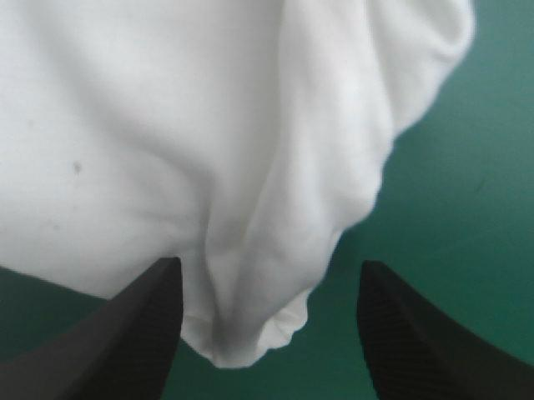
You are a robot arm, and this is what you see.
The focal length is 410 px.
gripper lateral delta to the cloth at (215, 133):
left by 1.5 cm
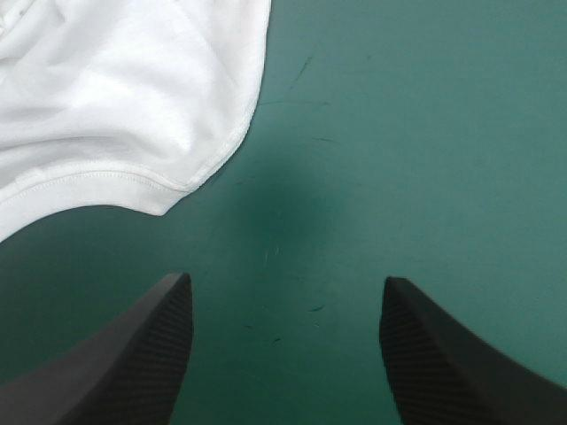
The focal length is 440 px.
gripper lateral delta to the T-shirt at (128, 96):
left by 9.0 cm
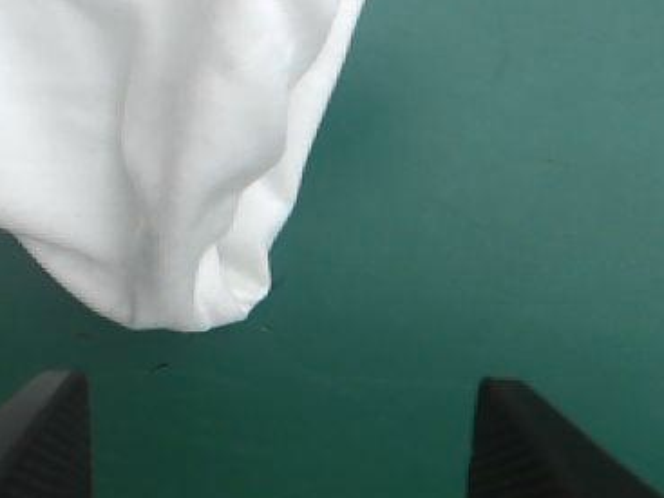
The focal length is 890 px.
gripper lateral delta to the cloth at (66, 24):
left by 4.4 cm
